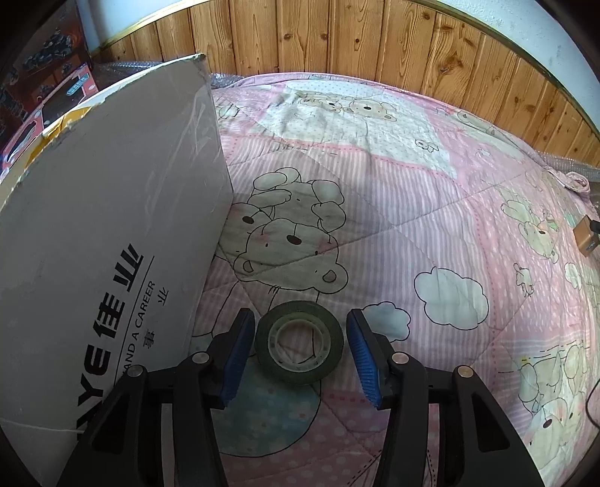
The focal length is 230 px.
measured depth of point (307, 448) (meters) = 0.092
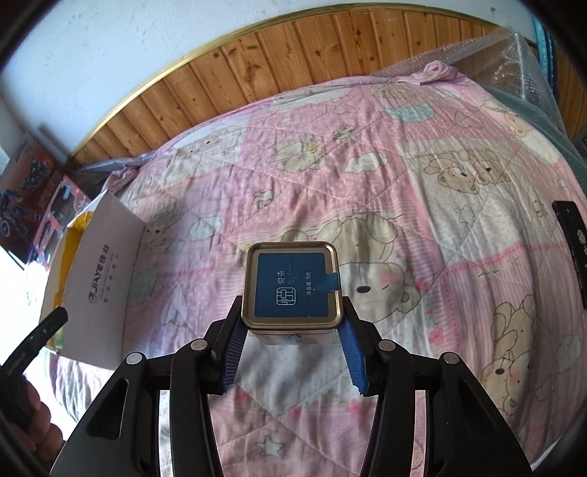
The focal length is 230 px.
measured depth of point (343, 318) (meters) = 0.096
